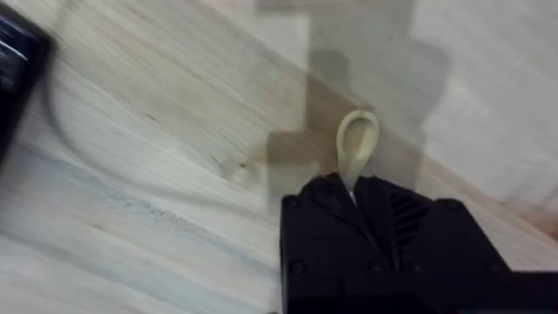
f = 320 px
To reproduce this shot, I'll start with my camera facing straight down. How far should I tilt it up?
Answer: 26°.
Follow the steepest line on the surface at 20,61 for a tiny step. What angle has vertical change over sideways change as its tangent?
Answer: 21°.
